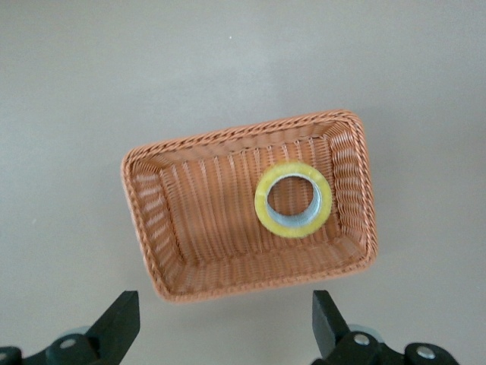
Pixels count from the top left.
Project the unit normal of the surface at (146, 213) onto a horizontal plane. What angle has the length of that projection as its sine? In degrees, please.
Around 68°
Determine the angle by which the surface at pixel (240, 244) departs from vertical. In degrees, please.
Around 89°
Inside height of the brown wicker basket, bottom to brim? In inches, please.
Around 2.4 in
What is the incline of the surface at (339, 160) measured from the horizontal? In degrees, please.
Around 69°
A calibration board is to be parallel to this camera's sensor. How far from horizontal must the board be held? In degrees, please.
Around 10°
